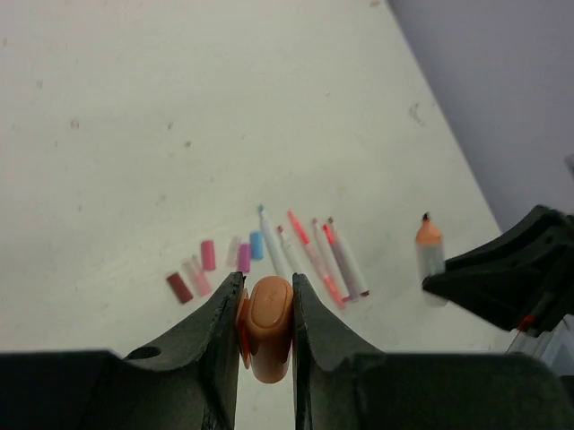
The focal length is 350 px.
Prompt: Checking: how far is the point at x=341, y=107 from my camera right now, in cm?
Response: 54.2

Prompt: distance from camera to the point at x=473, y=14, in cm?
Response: 64.6

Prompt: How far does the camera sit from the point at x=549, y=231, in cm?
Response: 28.1

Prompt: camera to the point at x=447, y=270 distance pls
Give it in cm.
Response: 32.0

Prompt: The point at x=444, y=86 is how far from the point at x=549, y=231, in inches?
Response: 21.3

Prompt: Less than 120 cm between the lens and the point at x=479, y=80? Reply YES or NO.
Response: YES

